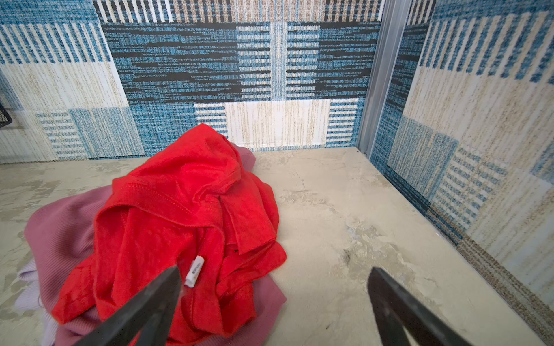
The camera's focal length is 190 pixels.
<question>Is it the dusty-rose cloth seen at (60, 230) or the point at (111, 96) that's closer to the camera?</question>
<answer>The dusty-rose cloth seen at (60, 230).</answer>
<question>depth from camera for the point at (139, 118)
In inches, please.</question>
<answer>17.8 inches.</answer>
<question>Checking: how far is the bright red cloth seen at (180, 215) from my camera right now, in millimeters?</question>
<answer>186 millimeters.</answer>
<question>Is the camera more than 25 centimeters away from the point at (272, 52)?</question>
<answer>Yes.</answer>
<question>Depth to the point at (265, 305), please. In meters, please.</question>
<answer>0.190 meters.</answer>
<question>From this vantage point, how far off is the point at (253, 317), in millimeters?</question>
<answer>170 millimeters.</answer>
